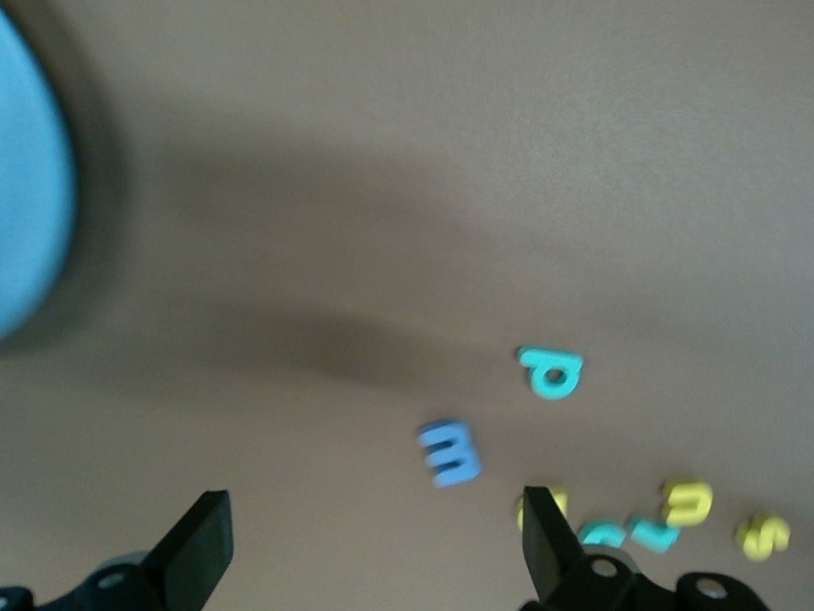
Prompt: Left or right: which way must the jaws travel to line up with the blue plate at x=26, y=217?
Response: Should be left.

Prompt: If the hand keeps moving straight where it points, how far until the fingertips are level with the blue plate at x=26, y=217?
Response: Roughly 6.9 centimeters ahead of the tips.

